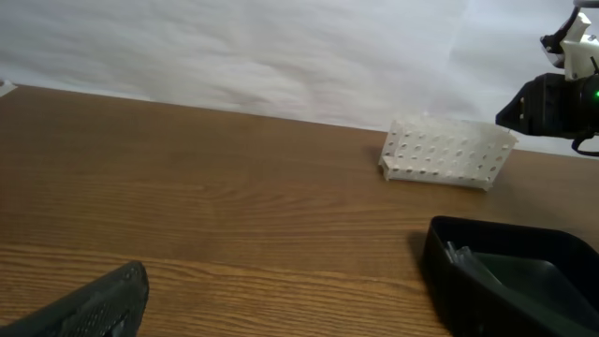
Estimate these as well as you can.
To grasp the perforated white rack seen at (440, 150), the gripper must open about 10.3 centimeters.
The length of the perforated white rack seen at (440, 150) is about 18.6 centimeters.
